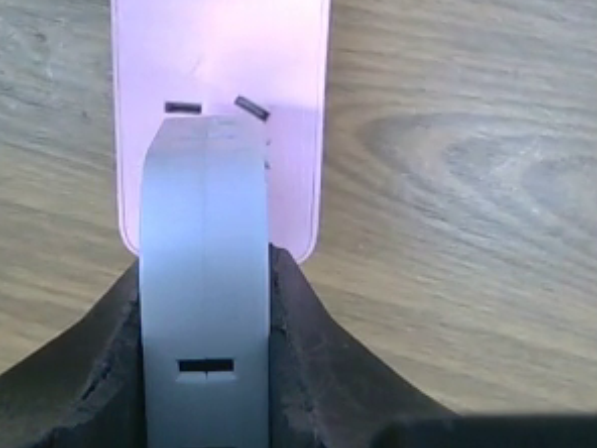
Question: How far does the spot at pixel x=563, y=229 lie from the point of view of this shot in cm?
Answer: 20.2 cm.

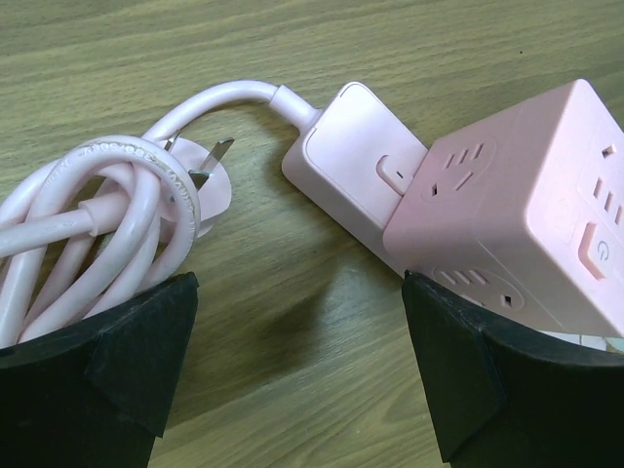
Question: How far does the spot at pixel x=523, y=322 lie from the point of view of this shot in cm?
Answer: 12.9 cm.

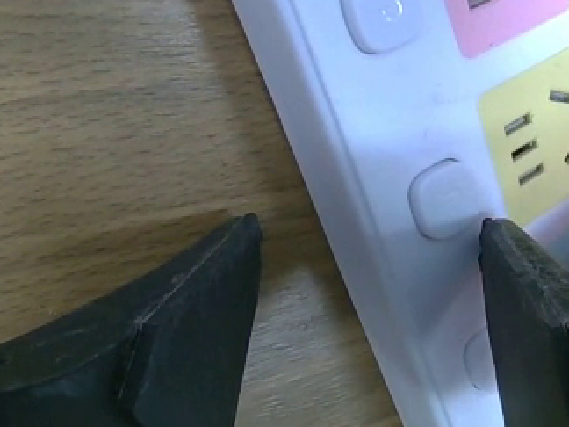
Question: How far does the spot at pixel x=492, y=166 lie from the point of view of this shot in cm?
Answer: 14.3 cm.

